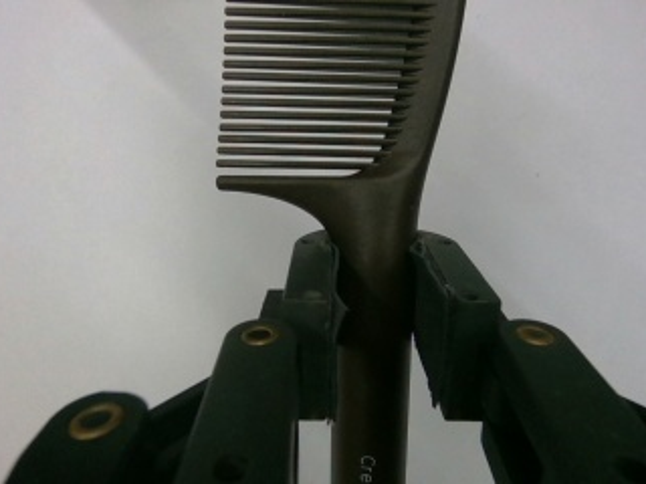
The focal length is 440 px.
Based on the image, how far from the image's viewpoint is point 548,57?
209mm

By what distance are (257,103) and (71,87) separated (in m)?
0.158

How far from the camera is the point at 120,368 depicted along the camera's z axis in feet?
0.569

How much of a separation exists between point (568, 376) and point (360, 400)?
47 millimetres

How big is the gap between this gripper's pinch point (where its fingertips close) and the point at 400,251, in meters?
0.020

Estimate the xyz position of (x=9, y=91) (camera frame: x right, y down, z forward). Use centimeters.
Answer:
(-14.4, -6.9, 20.4)

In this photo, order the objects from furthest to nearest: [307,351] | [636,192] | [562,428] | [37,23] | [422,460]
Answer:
[37,23]
[636,192]
[422,460]
[307,351]
[562,428]

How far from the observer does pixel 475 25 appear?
0.213 m

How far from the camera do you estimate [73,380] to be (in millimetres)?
172

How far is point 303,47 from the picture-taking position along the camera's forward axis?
90 millimetres

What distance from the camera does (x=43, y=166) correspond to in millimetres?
195

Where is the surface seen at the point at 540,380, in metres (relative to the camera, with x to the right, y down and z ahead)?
(0.030, 0.019, 0.058)

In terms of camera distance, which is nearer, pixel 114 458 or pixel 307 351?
pixel 114 458

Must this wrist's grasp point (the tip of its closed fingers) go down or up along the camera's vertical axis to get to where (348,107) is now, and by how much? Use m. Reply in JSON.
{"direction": "up", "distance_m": 0.034}

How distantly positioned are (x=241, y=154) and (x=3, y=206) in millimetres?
155

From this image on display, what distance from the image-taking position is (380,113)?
0.090 meters

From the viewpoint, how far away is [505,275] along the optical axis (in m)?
0.182

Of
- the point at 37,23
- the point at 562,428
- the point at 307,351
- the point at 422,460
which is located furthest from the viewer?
the point at 37,23

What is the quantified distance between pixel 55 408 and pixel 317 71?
162 mm

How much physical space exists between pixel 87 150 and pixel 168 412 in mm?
168

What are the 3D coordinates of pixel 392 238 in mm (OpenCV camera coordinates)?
(15, -1, 92)

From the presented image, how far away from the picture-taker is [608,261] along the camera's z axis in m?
0.184

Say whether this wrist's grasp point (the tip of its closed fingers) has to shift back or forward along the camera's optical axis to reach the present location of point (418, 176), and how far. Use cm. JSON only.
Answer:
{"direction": "back", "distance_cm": 2.0}

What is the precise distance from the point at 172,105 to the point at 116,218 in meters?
0.058

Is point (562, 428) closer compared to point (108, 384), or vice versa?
point (562, 428)

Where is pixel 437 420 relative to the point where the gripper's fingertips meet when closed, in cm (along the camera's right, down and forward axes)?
(3.2, 6.3, 5.6)
